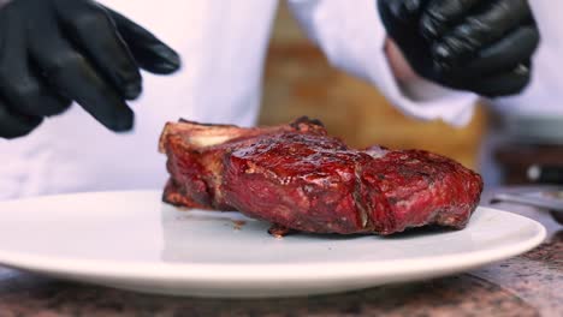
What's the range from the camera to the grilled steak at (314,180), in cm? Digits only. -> 68.1
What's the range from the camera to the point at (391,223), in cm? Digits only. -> 68.8
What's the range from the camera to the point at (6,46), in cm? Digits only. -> 82.5
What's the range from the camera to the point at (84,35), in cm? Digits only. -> 78.9
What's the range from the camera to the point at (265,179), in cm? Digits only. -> 69.0
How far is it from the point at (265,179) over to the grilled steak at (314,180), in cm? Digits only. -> 3.0
